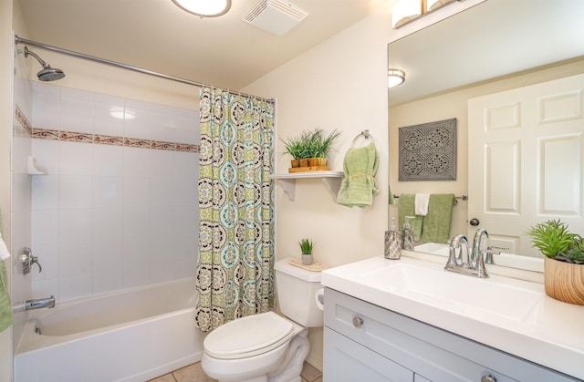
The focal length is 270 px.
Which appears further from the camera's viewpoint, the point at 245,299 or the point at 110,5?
the point at 245,299

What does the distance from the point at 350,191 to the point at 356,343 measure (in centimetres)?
75

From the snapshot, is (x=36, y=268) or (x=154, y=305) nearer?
(x=36, y=268)

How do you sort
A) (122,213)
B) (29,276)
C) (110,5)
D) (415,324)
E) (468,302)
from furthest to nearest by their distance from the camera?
(122,213) → (29,276) → (110,5) → (468,302) → (415,324)

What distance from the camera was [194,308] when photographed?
1.98 metres

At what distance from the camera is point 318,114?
6.37 ft

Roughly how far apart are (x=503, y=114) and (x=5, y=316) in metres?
2.12

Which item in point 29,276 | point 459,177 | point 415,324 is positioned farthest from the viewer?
point 29,276

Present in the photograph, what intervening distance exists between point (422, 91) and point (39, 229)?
8.96 ft

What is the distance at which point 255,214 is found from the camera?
2.13m

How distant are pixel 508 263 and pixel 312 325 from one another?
3.54 ft

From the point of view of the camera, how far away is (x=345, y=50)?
1.74 metres

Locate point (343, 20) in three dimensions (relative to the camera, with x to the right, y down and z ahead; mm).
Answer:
(310, -1026, 1645)

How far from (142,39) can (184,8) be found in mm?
590

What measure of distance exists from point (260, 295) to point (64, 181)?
1.76m

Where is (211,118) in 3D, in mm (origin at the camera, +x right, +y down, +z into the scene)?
(-560, -500, 1896)

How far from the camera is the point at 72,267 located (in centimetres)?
215

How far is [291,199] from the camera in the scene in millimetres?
2152

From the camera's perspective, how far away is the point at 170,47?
1994 millimetres

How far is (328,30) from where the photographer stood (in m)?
1.75

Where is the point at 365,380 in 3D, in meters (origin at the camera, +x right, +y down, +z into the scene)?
(0.27, 0.70, 1.01)

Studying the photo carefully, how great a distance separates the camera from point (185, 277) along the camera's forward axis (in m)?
2.71

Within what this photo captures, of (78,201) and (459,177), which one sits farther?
(78,201)
